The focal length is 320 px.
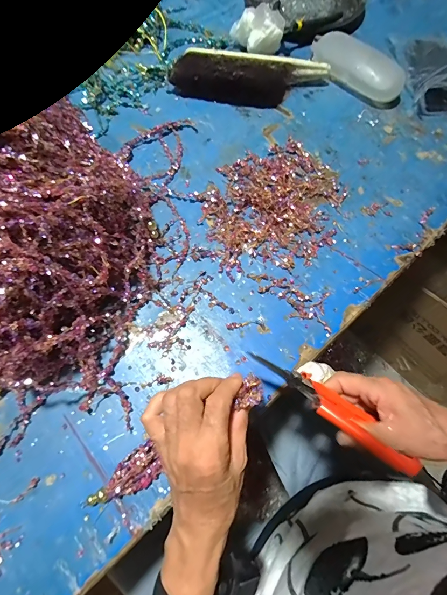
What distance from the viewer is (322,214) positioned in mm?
423

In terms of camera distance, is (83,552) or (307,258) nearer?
(83,552)

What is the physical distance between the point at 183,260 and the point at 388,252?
26.2 centimetres

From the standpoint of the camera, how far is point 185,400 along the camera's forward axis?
9.86 inches

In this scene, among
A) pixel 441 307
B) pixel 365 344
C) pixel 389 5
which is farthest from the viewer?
pixel 365 344

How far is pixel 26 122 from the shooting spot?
30.3 cm

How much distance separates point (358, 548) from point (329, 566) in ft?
0.093

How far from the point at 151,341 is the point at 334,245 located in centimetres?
26.0

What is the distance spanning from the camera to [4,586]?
27.8 centimetres

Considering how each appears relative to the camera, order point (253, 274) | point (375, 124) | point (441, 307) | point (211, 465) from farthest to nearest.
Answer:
point (441, 307)
point (375, 124)
point (253, 274)
point (211, 465)

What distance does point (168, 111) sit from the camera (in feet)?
1.653

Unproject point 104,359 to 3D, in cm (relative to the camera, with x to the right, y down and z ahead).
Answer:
(-13.5, 7.0, 35.7)

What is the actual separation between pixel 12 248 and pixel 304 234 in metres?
0.322

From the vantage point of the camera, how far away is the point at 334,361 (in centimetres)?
103.6

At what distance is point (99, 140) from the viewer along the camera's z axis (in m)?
0.474

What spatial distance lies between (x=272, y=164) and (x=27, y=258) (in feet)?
1.096

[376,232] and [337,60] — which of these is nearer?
[376,232]

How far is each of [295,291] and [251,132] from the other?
0.269 metres

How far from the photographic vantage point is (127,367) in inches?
13.84

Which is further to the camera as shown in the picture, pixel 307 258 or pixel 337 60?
pixel 337 60

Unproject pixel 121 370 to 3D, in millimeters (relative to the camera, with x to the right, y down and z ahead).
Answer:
(-113, 81, 350)

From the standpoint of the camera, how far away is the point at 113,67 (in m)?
0.537

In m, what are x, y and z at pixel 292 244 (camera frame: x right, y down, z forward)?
(0.089, -0.068, 0.407)
